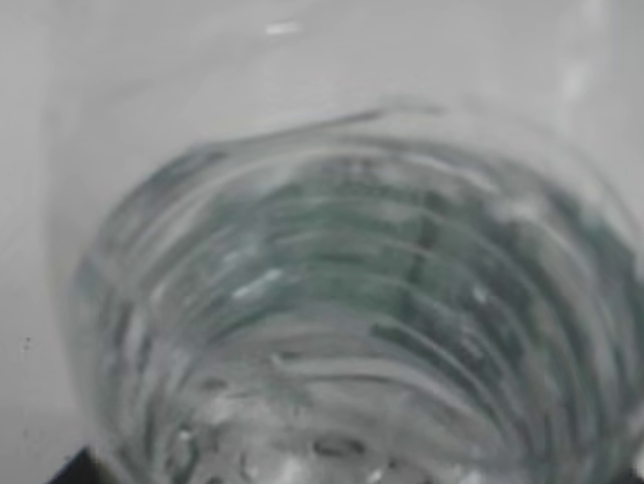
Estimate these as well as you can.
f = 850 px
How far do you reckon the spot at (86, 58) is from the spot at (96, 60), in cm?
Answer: 0.3 cm.
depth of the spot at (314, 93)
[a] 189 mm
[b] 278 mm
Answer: b
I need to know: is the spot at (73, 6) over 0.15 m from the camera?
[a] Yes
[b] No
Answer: a
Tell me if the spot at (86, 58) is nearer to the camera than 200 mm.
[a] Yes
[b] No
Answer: b
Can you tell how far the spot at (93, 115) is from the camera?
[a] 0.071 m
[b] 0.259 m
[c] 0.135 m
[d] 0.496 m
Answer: b
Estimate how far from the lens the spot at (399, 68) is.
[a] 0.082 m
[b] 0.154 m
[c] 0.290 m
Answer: c
